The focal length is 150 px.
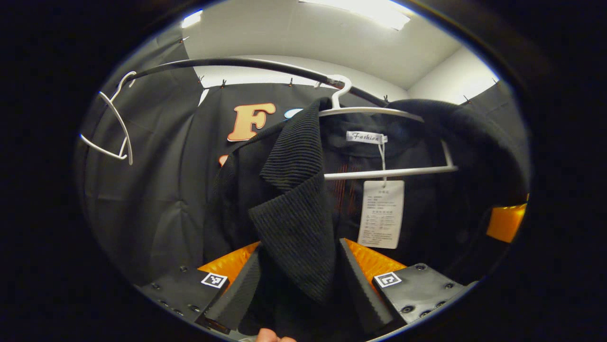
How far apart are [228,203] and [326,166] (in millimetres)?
152

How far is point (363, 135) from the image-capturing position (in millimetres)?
179

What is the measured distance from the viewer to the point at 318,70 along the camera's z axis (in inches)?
57.23

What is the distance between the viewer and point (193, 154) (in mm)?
786

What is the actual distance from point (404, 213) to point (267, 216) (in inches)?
5.57

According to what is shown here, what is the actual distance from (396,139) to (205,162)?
39.13 inches

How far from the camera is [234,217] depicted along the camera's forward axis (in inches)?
7.58

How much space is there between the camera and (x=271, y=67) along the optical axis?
0.176 metres

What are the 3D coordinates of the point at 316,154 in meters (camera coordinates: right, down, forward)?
(0.013, -0.019, 0.142)

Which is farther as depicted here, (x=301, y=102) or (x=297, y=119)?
(x=301, y=102)

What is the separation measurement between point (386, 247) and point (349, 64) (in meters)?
2.396

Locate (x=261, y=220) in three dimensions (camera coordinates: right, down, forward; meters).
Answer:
(-0.034, 0.046, 0.118)

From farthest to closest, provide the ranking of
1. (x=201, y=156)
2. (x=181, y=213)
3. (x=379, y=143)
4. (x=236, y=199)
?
(x=201, y=156) > (x=181, y=213) > (x=236, y=199) > (x=379, y=143)

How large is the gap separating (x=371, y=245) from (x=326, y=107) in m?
0.208

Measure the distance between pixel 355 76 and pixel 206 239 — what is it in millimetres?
2255

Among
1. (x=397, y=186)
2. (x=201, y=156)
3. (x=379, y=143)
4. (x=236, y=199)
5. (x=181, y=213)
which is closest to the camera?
(x=397, y=186)

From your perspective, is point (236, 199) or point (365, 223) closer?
point (365, 223)

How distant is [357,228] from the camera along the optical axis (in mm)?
159

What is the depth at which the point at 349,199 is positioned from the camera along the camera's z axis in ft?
0.554

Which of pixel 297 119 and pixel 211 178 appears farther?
pixel 211 178

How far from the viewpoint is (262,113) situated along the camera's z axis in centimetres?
88.1

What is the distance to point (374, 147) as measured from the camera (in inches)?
6.74

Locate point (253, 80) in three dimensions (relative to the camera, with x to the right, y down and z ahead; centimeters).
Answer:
(-40.8, -87.0, 100.4)
